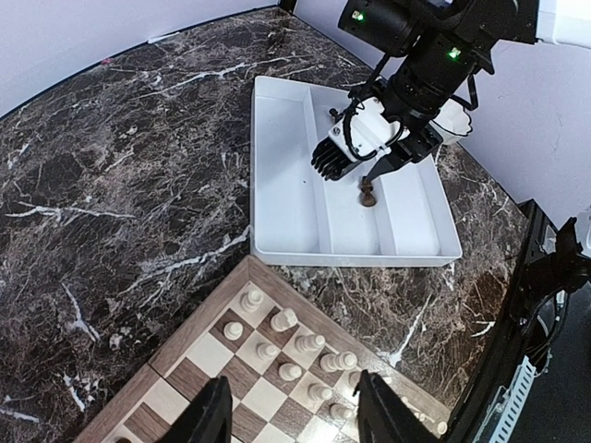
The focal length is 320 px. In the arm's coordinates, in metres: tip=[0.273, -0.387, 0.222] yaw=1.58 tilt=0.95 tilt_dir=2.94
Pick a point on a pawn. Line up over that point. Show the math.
Pawn: at (283, 320)
Where the gripper would land: (232, 384)
Offset right in the image ~ 0.036 m
Offset up in the image ~ 0.055 m
Image right, in the arm's axes = (cos(yaw), sin(yaw)) = (cos(1.58), sin(1.58)) = (-0.009, 1.000)
Image up, in the arm's axes = (-sin(yaw), cos(yaw)) = (-1.000, -0.009)
Move = offset right * image right + offset up * image up = 0.036 * (-0.009, 1.000) + 0.055 * (-1.000, -0.009) = (-0.055, 0.036) m
Target = tip + move = (0.273, -0.387) + (-0.055, 0.036) = (0.218, -0.351) m
Length of the move = sqrt((-0.055)**2 + 0.036**2) = 0.066 m
Lined up before the move (within 0.02 m)? 0.066 >= 0.02, so no
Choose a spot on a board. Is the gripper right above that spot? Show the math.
Board: at (273, 411)
Where the gripper would land: (232, 384)
Offset right in the image ~ 0.034 m
Offset up in the image ~ -0.024 m
Image right, in the arm's axes = (cos(yaw), sin(yaw)) = (cos(1.58), sin(1.58)) = (-0.009, 1.000)
Image up, in the arm's axes = (-sin(yaw), cos(yaw)) = (-1.000, -0.009)
Move = offset right * image right + offset up * image up = 0.034 * (-0.009, 1.000) + (-0.024) * (-1.000, -0.009) = (0.024, 0.034) m
Target = tip + move = (0.273, -0.387) + (0.024, 0.034) = (0.297, -0.353) m
Length of the move = sqrt(0.024**2 + 0.034**2) = 0.042 m
Lined up (within 0.02 m)? 0.042 >= 0.02, so no
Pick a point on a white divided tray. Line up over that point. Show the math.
White divided tray: at (310, 221)
Where the gripper would land: (232, 384)
Offset right in the image ~ 0.082 m
Offset up in the image ~ 0.180 m
Image right, in the arm's axes = (cos(yaw), sin(yaw)) = (cos(1.58), sin(1.58)) = (-0.009, 1.000)
Image up, in the arm's axes = (-sin(yaw), cos(yaw)) = (-1.000, -0.009)
Move = offset right * image right + offset up * image up = 0.082 * (-0.009, 1.000) + 0.180 * (-1.000, -0.009) = (-0.181, 0.080) m
Target = tip + move = (0.273, -0.387) + (-0.181, 0.080) = (0.092, -0.307) m
Length of the move = sqrt((-0.181)**2 + 0.080**2) = 0.198 m
Lined up before the move (within 0.02 m)? 0.198 >= 0.02, so no
